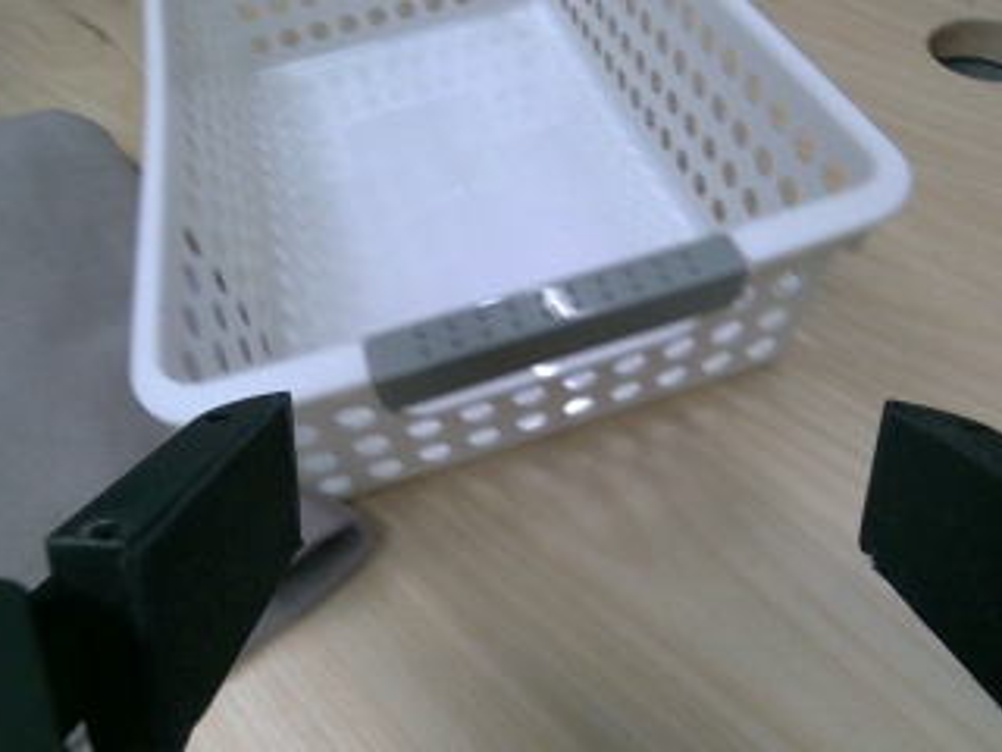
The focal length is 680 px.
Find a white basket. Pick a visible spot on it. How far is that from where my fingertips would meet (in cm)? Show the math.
Where the fingertips would meet: pixel (566, 415), depth ≈ 11.2 cm
White basket: pixel (427, 161), depth ≈ 28.1 cm
Forward = object depth - fingertip depth = 28.1 - 11.2 = 16.9 cm
Right of the fingertips ≈ -4.4 cm
Down from the fingertips ≈ -9.5 cm
Total distance = sqrt(forward^2 + right^2 + down^2) = sqrt(16.9^2 + (-4.4)^2 + (-9.5)^2) = 19.9 cm
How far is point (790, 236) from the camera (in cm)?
14.5
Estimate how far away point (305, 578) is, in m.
0.18
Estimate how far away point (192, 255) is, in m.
0.18
